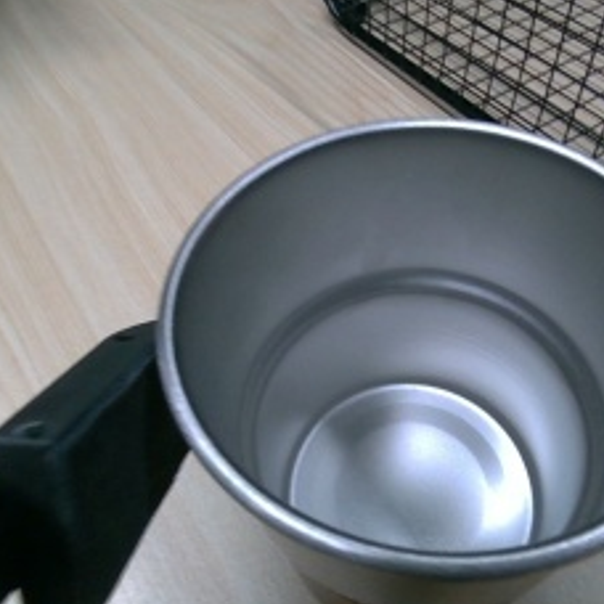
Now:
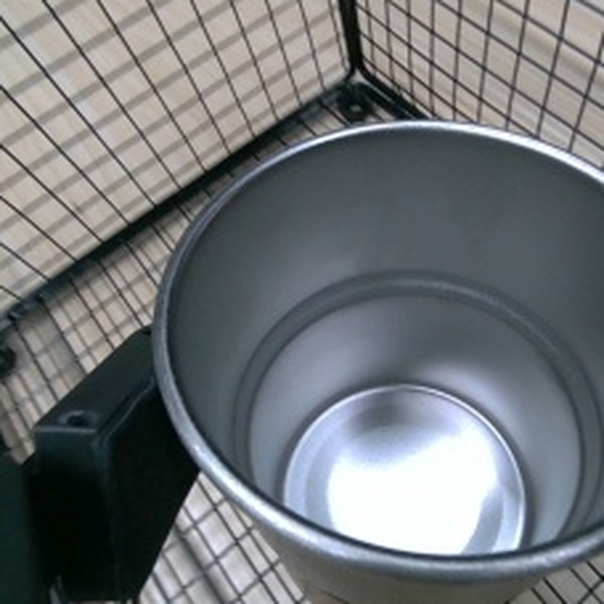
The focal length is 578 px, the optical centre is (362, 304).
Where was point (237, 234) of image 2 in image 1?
on the gripper
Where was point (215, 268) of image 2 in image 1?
on the gripper
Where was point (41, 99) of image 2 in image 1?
out of view
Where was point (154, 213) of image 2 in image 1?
out of view
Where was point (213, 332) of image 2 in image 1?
on the gripper
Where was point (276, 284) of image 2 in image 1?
moved
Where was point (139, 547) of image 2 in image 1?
on the gripper
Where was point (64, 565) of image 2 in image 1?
on the gripper
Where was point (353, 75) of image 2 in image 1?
out of view
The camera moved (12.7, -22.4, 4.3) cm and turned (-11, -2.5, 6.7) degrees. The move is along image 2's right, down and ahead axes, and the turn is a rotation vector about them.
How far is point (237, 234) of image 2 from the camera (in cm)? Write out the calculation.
In image 1: it moves with the camera, so can't triangulate
Depth by eye: about 9.3 cm
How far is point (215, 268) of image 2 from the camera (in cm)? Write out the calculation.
In image 1: it moves with the camera, so can't triangulate
Depth by eye: about 9.0 cm
